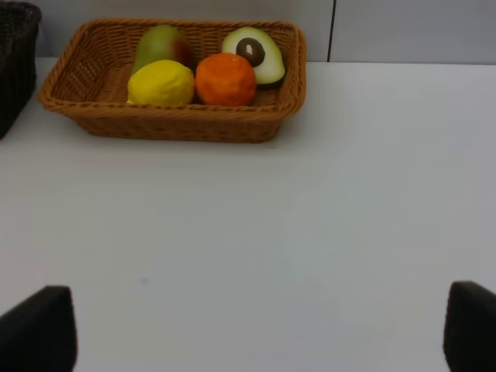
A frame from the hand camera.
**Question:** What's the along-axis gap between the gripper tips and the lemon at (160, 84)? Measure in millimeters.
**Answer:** 433 millimeters.

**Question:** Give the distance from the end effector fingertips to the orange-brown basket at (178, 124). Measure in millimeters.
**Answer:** 429 millimeters.

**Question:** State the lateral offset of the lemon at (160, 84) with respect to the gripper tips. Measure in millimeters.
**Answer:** Left 101 millimeters.

